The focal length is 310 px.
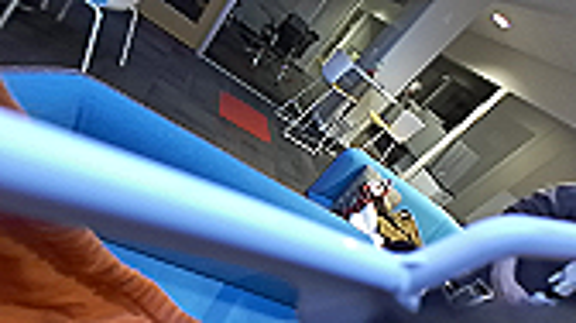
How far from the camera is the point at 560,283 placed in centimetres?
74.3

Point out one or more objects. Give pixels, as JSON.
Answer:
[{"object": "hanger", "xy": [217, 214]}, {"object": "sofa", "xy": [125, 128]}]

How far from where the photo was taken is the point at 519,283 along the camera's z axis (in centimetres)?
91.5
